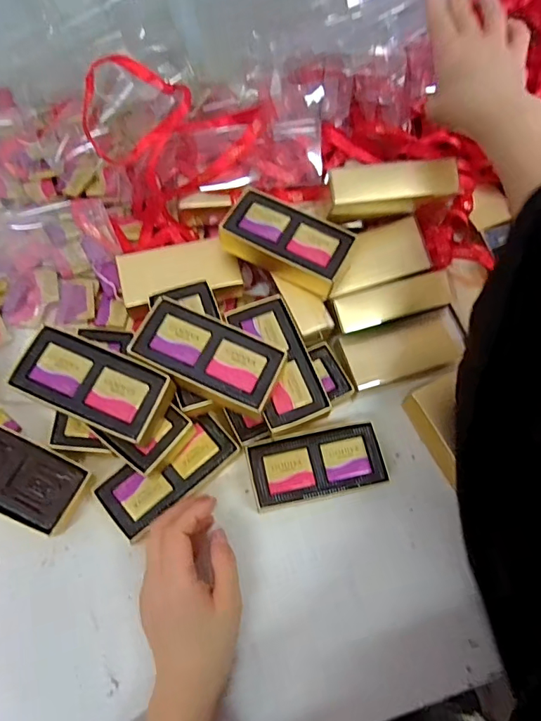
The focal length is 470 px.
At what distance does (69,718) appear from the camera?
1.159 ft

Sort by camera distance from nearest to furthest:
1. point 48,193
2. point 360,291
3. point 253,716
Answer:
point 253,716
point 360,291
point 48,193

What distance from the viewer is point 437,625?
0.385 m

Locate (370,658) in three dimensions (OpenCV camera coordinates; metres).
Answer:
(0.081, 0.242, 0.384)

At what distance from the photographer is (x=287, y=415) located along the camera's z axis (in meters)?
0.385

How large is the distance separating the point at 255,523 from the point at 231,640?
94 millimetres

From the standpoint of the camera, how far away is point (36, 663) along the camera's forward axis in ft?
1.205

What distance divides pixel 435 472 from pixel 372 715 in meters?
0.198

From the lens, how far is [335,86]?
580 millimetres

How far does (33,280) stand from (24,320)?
0.044 metres

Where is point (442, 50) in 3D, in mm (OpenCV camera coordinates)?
(144, -259, 396)

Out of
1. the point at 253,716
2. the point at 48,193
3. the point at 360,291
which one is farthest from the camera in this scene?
the point at 48,193

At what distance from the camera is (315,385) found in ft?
1.290

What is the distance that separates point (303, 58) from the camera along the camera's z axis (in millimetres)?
576

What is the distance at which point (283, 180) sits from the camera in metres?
0.477

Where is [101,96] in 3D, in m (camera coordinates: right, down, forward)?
(-0.177, -0.276, 0.494)

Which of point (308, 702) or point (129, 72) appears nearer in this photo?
point (308, 702)

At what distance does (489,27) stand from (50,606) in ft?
1.984

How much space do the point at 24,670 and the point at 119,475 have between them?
0.521 ft

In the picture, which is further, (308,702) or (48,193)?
(48,193)

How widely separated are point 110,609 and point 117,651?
0.101 ft

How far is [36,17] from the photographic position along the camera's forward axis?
1.584ft

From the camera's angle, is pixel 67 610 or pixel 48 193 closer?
pixel 67 610
